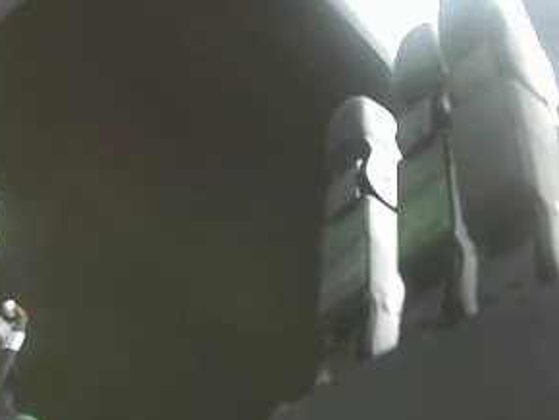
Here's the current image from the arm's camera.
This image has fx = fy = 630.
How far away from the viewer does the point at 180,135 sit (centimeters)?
89.8 cm.

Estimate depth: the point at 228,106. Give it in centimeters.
88.0 cm.

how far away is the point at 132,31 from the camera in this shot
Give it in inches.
35.4 in.

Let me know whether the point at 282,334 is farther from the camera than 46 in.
Nope.

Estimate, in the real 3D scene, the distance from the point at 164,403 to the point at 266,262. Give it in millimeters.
247 mm.

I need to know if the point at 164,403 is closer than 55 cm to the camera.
Nope.

